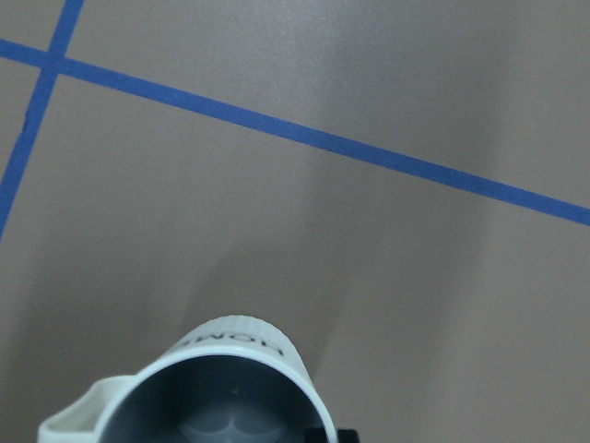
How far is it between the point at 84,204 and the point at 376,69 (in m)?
0.18

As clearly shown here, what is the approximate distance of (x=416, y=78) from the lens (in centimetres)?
25.3

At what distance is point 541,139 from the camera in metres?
0.26

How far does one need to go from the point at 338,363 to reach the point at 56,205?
0.18 m

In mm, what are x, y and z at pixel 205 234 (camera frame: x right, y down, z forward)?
(-51, 8, 239)

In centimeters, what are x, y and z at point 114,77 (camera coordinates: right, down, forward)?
(-10.3, -8.1, 24.2)

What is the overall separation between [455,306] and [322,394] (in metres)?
0.09

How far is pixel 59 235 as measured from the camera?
0.23 meters

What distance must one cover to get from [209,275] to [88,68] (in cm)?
13.6

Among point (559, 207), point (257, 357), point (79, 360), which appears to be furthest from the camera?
point (559, 207)

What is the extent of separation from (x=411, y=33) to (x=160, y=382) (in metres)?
0.23

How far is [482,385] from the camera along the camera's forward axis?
241mm

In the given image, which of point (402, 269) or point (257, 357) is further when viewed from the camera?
point (402, 269)

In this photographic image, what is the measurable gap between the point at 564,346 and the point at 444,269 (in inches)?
3.28

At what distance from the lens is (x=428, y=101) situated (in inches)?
9.92

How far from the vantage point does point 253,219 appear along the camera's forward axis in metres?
0.24

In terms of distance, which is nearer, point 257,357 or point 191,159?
point 257,357

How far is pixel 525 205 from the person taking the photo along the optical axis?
0.821 ft

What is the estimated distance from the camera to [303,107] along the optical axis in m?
0.25

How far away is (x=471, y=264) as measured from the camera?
0.25m

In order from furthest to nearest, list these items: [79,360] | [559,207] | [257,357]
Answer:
[559,207] → [79,360] → [257,357]

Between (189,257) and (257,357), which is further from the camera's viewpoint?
(189,257)

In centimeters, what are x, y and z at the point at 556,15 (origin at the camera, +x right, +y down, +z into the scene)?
(16.0, -12.6, 26.1)
